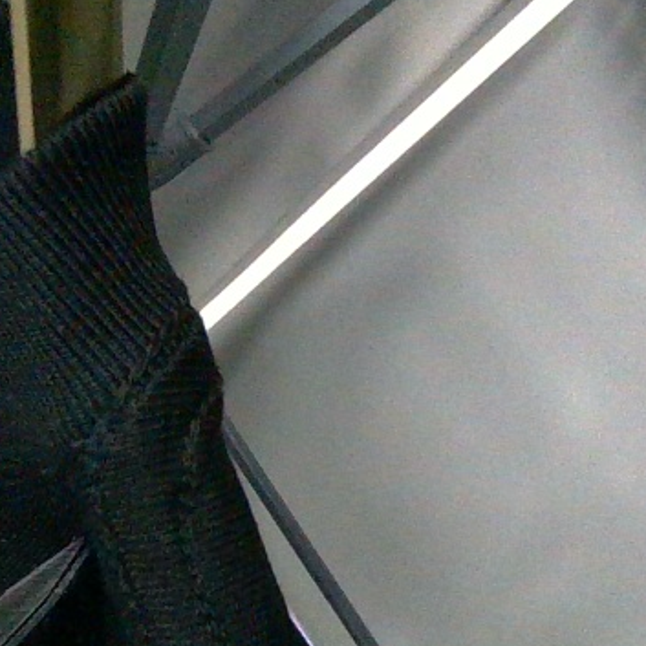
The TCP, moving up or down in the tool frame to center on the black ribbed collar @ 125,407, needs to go 1.2 in up.
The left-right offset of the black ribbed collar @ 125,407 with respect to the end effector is 1.2 in left.
